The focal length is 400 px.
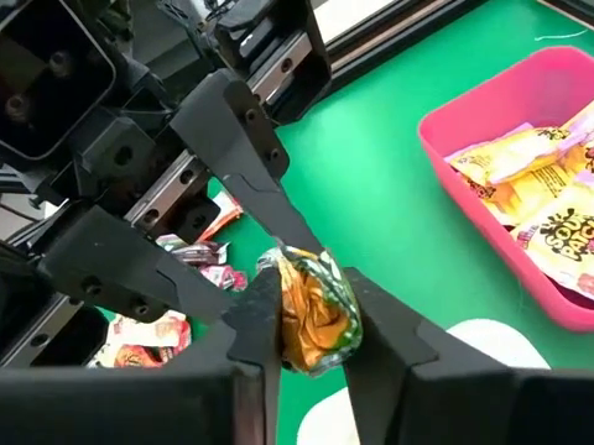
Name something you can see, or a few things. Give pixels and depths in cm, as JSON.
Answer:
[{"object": "candy", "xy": [308, 307], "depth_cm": 8.2}]

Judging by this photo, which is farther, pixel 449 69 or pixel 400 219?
pixel 449 69

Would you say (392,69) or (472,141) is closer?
(472,141)

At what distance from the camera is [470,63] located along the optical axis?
0.431 metres

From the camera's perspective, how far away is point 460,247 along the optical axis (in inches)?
13.22

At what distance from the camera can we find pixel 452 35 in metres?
0.462

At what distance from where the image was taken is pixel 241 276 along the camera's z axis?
40.5 cm

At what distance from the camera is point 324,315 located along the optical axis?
81 millimetres

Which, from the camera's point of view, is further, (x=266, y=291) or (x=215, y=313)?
(x=215, y=313)

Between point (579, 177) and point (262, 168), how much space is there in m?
0.268

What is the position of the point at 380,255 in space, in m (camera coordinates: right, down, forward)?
(0.073, 0.029, 0.361)

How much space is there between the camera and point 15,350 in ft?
0.439

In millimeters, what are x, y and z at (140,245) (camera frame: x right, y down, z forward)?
(-51, 7, 127)

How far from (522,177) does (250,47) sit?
0.253m

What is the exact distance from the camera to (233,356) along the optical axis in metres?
0.060

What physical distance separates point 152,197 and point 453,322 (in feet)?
0.826

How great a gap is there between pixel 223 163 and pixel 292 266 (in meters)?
0.054

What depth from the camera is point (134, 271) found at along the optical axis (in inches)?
4.98
